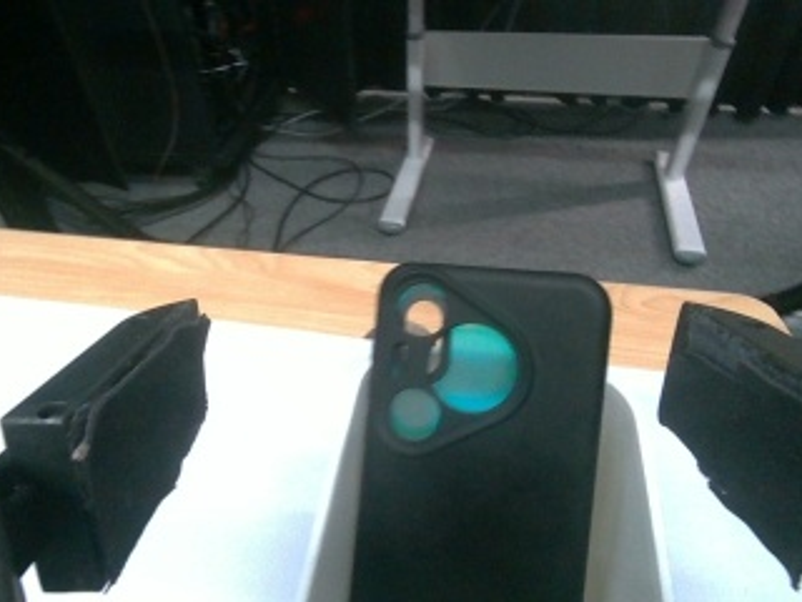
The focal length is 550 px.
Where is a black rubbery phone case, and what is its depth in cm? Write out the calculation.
Location: (477, 495)
Edges: (365, 428), (595, 449)
Apparent size = sqrt((595 - 365)^2 + (449 - 428)^2) = 231 px
True size ≈ 7.4 cm
Depth = focal length * true size / apparent size = 550 * 7.4 / 231 = 17.6 cm
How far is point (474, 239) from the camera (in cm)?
143.9
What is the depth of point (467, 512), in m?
0.177
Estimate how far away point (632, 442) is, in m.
0.174
